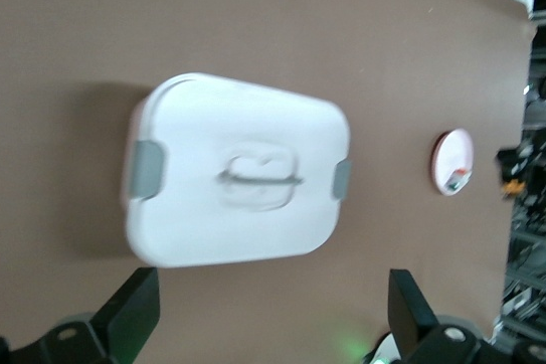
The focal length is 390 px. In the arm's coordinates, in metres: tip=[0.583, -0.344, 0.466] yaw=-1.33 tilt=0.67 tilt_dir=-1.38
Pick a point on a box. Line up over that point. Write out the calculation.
Box: at (236, 169)
Where the gripper would land: (80, 161)
Gap right in the picture ≈ 0.157 m
Gap up in the picture ≈ -0.011 m
Picture right, in the arm's axes = (cos(yaw), sin(yaw)) = (cos(-1.33), sin(-1.33)) = (0.238, -0.971)
Picture up, in the arm's axes = (-sin(yaw), cos(yaw)) = (0.971, 0.238)
Move = gap right × picture right + gap up × picture up = 0.157 × (0.238, -0.971) + (-0.011) × (0.971, 0.238) = (0.027, -0.155) m
Target = tip + move = (0.583, -0.344) + (0.027, -0.155) = (0.610, -0.499) m
Length of the move = √(0.027² + (-0.155)²) = 0.157 m
Lined up already (within 0.02 m)? 0.157 ≥ 0.02, so no
